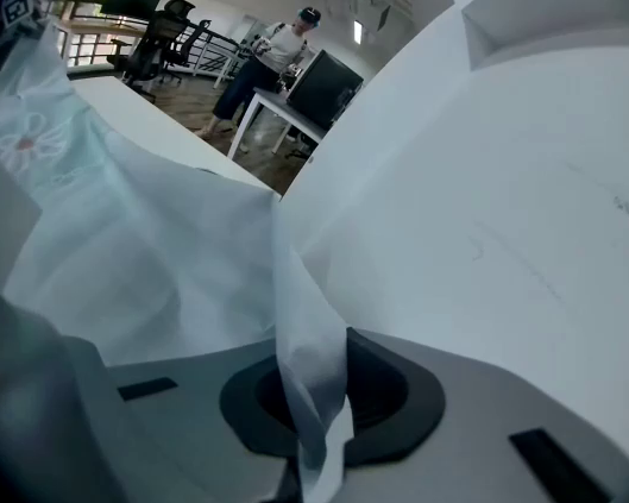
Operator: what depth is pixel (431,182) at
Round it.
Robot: 0.25 m
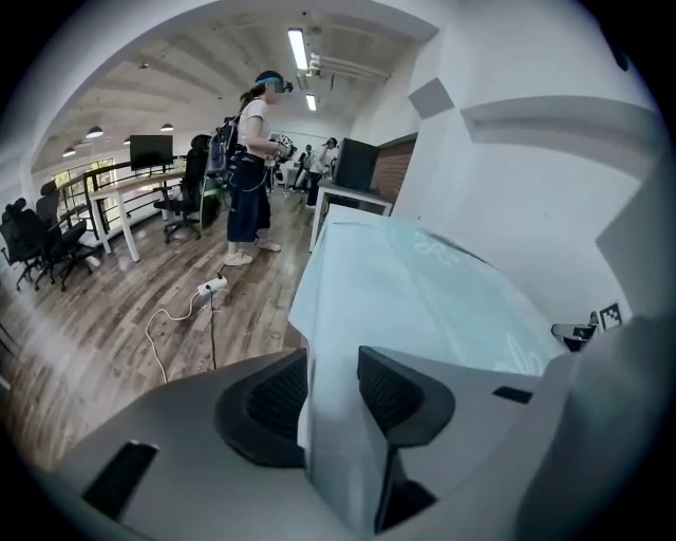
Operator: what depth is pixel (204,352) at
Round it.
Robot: 0.67 m
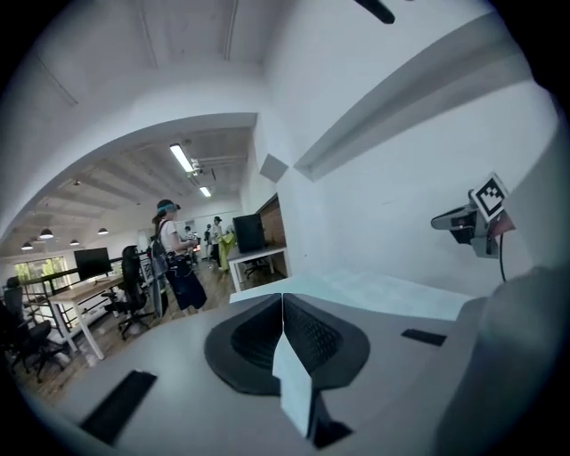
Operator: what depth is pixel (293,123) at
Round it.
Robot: 0.89 m
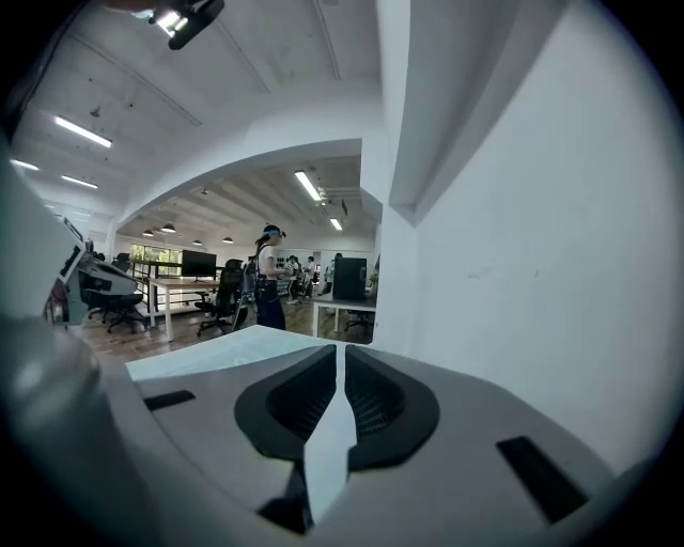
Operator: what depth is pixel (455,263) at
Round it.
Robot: 0.43 m
